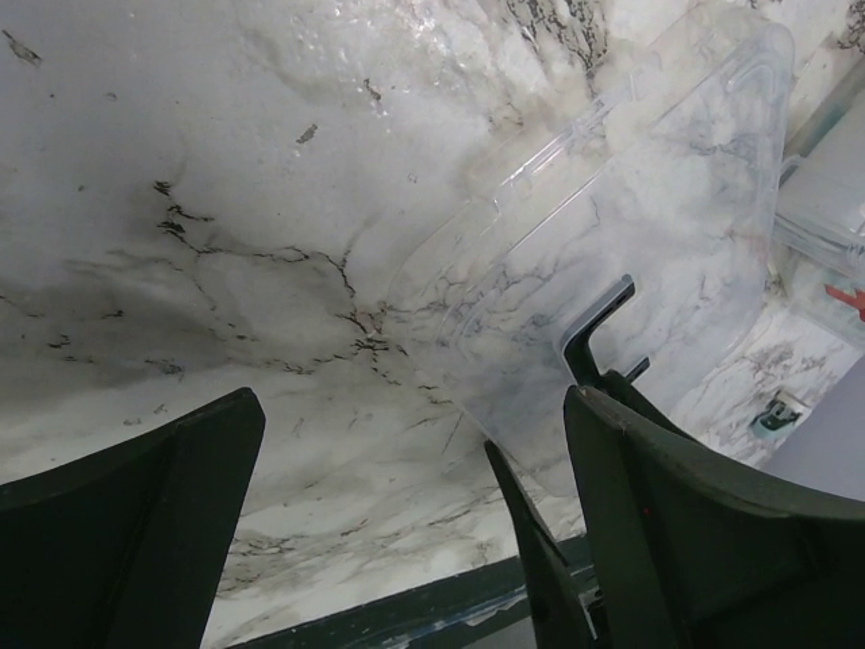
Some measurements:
**Question:** If only the gripper can be moved, which way, left or right, should it go in the camera image to line up with the marble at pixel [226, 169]?
**Answer:** left

**Question:** From the camera's viewpoint, should the marble be moved right or left to close the sideways gap to the lid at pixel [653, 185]?
**Answer:** right

**Question:** Pulled directly away from the camera, would the lid lead the way ahead of the marble?
**Answer:** yes

**Question:** Hit the lid from its left side, as seen in the image: would it move toward the picture's middle?
**Answer:** no

